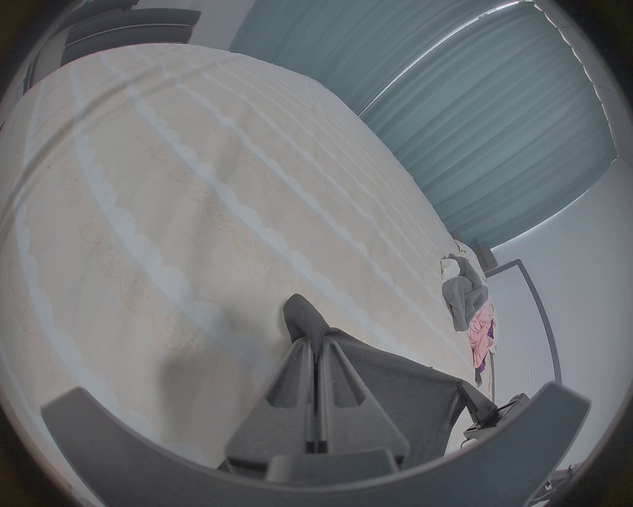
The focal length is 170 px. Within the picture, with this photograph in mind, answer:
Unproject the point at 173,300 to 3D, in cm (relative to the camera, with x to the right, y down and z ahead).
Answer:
(-8.1, 2.6, 7.9)

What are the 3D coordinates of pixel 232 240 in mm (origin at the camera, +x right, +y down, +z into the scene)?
(-60, -10, 117)

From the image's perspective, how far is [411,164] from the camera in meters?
1.196

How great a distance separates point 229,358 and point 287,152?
0.758 ft

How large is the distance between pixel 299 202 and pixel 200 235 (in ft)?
0.343

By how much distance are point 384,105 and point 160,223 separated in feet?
5.094

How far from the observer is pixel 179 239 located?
0.093 meters

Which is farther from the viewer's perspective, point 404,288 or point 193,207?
point 404,288

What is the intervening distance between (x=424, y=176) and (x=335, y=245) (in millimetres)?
1496

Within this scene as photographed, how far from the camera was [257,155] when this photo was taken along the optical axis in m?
0.169

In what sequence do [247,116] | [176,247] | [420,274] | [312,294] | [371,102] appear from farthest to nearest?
1. [371,102]
2. [420,274]
3. [247,116]
4. [312,294]
5. [176,247]

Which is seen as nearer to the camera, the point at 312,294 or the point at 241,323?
the point at 241,323

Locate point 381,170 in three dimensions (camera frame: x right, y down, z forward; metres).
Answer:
(0.199, -0.253, 0.470)

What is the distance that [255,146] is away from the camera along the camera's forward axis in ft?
0.567

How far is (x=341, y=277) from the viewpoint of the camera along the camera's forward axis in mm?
168

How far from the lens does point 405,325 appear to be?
20.5 centimetres

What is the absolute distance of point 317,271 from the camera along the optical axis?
0.501 feet

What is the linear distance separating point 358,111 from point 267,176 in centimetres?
145.0

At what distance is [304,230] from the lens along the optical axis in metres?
0.165

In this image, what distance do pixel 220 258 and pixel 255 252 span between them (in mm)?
26

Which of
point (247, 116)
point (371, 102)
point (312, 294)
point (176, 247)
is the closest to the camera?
point (176, 247)

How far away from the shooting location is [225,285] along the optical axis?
0.333 feet

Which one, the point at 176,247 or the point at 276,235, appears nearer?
the point at 176,247
